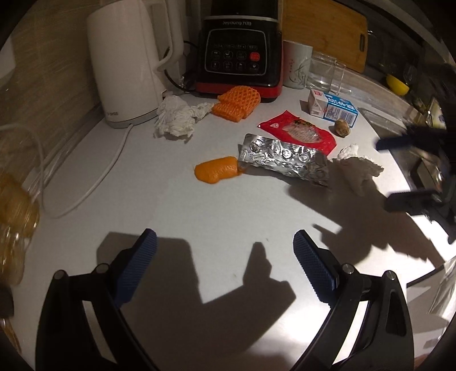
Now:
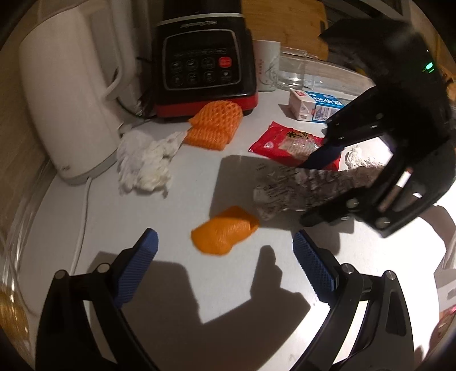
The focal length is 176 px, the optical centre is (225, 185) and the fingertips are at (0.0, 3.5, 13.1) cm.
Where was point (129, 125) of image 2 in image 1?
[171, 92]
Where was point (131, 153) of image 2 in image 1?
[168, 110]
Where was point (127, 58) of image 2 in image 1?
[177, 42]
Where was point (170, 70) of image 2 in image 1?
[211, 56]
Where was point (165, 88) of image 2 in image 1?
[205, 70]
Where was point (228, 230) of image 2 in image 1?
[220, 168]
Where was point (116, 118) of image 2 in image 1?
[162, 85]
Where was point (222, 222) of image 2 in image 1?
[218, 162]
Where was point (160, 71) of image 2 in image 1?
[203, 56]
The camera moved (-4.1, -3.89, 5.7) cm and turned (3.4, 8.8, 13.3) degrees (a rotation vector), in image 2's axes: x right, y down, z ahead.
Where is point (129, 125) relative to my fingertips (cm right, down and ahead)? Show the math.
In image 1: (171, 92)
Lens distortion: too large to triangulate
Depth by eye ≈ 22.1 cm
Right of the camera ≈ -14.2 cm
Down from the camera ≈ -8.8 cm
Offset = (right, down, depth) - fingertips = (-14.2, -8.8, 22.1) - (0.0, 3.5, 13.1) = (-14.2, -12.3, 9.0) cm
Between the fingers? no
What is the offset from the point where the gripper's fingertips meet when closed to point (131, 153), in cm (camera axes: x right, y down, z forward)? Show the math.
In image 1: (168, 110)
Lens distortion: too large to triangulate
Depth by eye ≈ 18.5 cm
Right of the camera ≈ -11.1 cm
Down from the camera ≈ -3.8 cm
Offset = (right, down, depth) - fingertips = (-11.1, -3.8, 18.5) - (0.0, 3.5, 13.1) = (-11.1, -7.3, 5.4) cm
Between the fingers? no
